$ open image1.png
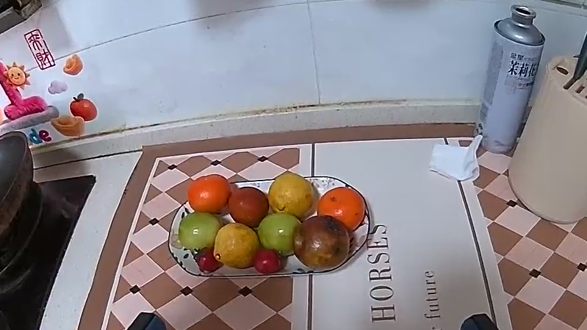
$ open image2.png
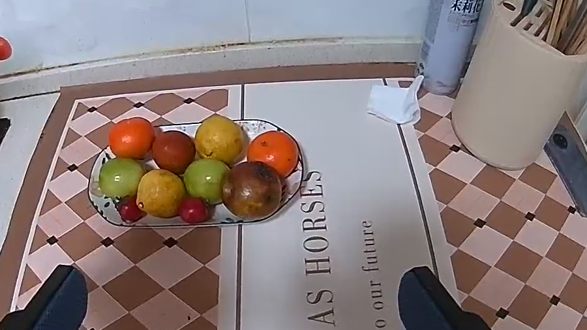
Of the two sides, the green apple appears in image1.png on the left.
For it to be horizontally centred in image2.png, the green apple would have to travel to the right.
